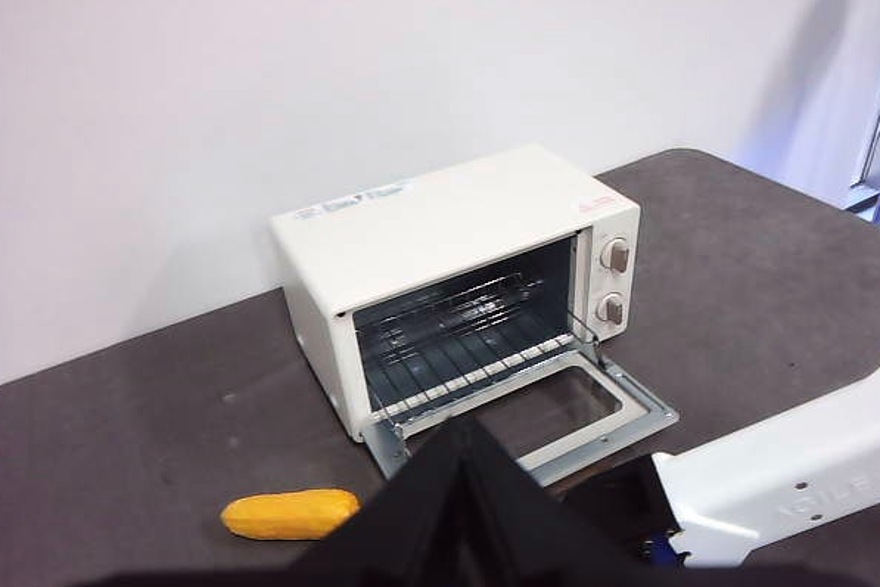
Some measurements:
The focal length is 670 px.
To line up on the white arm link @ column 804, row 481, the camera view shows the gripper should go down.
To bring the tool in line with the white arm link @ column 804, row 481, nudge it right.
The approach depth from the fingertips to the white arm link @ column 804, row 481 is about 232 millimetres.
